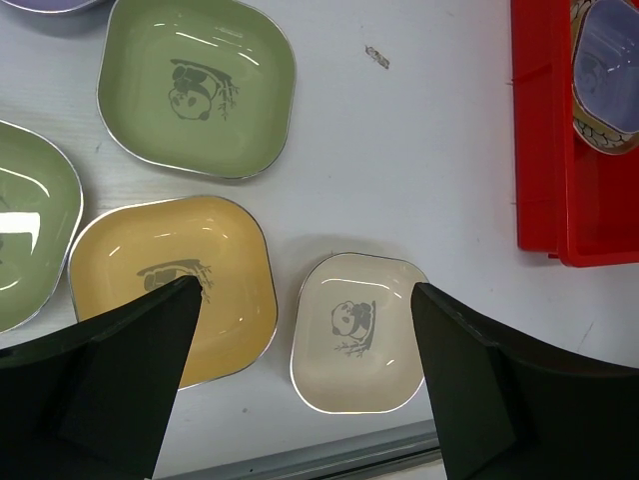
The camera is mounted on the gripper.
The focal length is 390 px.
the depth at the cream plate seen at <344, 375>, in millimetres? A rough figure will do. Say it as you would aloud.

three hundred eighty-four millimetres

What's the camera's distance to the point at <210, 294>, in millimetres? A rough figure will do. Say it as you would aloud.

three hundred thirty-five millimetres

The point at <257, 272> and the point at <133, 340>: which one is nearer to the camera?

the point at <133, 340>

Distance from the cream plate seen at <344, 375> to the point at <489, 450>, in millimetres? A rough figure will do. Say it as you would aloud.

three hundred sixteen millimetres

Not the pixel distance, the real one: how far is the point at <95, 287> from the point at <210, 294>, in millimetres? A rough figure will do. Say it as you would aloud.

eighty-seven millimetres

